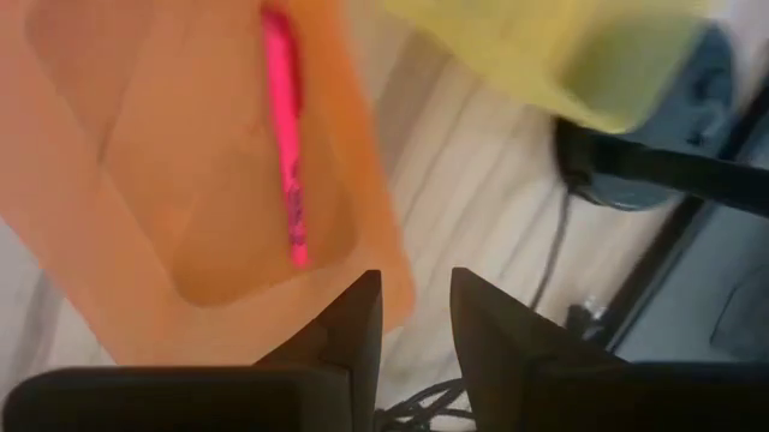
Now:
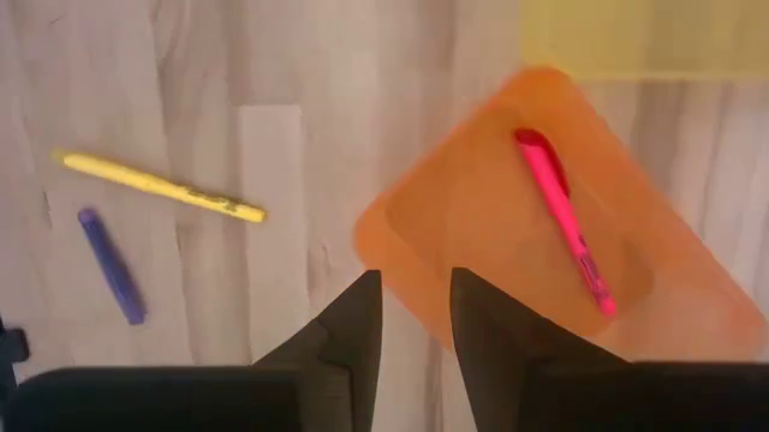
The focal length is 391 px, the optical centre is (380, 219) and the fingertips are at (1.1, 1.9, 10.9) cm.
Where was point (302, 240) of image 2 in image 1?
out of view
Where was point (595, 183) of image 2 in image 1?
[333, 116]
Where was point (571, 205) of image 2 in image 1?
[297, 126]
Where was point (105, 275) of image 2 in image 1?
out of view
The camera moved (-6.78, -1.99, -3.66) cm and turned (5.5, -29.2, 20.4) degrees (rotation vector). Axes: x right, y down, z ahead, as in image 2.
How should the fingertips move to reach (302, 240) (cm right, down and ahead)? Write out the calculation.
Same point in image 1: out of view, so can't triangulate
Depth ≈ 26.6 cm
Right of the camera = (x - centre x) × depth / focal length = (302 - 380) × 26.6 / 391 = -5.3 cm
Down from the camera = (y - centre y) × depth / focal length = (240 - 219) × 26.6 / 391 = 1.4 cm
From the fingertips = (right, down, depth) - fingertips = (-5.3, 1.4, 26.6) - (1.1, 1.9, 10.9) = (-6.4, -0.5, 15.7) cm
Between the fingers? no
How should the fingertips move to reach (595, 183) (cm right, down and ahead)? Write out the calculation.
Same point in image 1: (333, 116)
Lens distortion: small
Without the rotation = (333, 116) rotated by (-5.5, 29.2, -20.4) degrees = (506, 138)
Parallax in x = 506 - 595 = -89 px
Pixels from centre = 506 - 380 = 126 px
Depth = (focal length × move right - pixels from centre × move ahead) / parallax = (391 × (-6.78) - 126 × (-3.66)) / (-89) = (-2650.98 - (-461.16)) / (-89) = -2189.82 / (-89) = 24.6 cm
Right of the camera = (x - centre x) × depth / focal length = (595 - 380) × 24.6 / 391 = 13.5 cm
Down from the camera = (y - centre y) × depth / focal length = (183 - 219) × 24.6 / 391 = -2.3 cm
From the fingertips = (right, down, depth) - fingertips = (13.5, -2.3, 24.6) - (1.1, 1.9, 10.9) = (12.4, -4.2, 13.7) cm
Between the fingers? no
